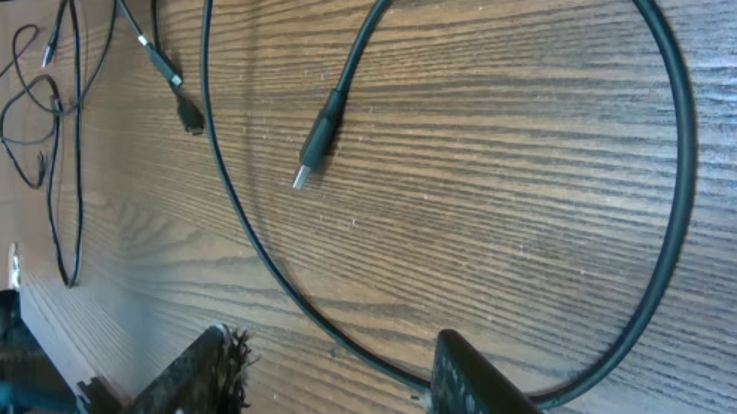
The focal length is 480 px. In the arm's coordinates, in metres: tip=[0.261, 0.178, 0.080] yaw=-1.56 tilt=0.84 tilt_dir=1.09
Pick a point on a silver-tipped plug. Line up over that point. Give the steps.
Silver-tipped plug: at (305, 170)
Going straight down, the gripper lands at: (538, 267)
Offset right in the picture ≈ -0.107 m
Offset up in the picture ≈ 0.028 m
Picture right, in the arm's axes = (cos(yaw), sin(yaw)) = (cos(-1.56), sin(-1.56)) = (0.011, -1.000)
Picture up, in the arm's axes = (-sin(yaw), cos(yaw)) = (1.000, 0.011)
Move = offset right * picture right + offset up * picture up = -0.107 * (0.011, -1.000) + 0.028 * (1.000, 0.011) = (0.027, 0.107) m
Target = tip + move = (0.261, 0.178) + (0.027, 0.107) = (0.288, 0.285) m
Distance to move = sqrt(0.027^2 + 0.107^2) = 0.110 m
Lined up already (within 0.02 m)? 0.110 >= 0.02, so no
